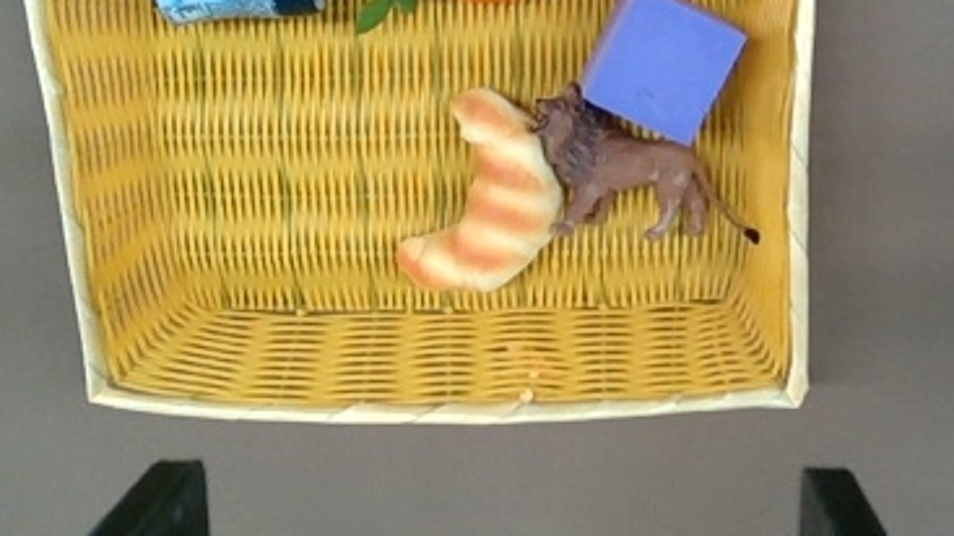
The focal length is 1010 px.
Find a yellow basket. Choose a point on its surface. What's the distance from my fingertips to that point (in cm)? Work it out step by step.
Where the fingertips would meet: at (514, 490), depth ≈ 16.4 cm
Yellow basket: at (248, 165), depth ≈ 56.8 cm
Forward = object depth - fingertip depth = 56.8 - 16.4 = 40.4 cm
Right of the fingertips ≈ -17.7 cm
Down from the fingertips ≈ -3.6 cm
Total distance = √(forward² + right² + down²) = √(40.4² + (-17.7)² + (-3.6)²) = 44.3 cm
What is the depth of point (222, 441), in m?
0.610
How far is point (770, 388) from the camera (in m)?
0.518
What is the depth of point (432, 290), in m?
0.557
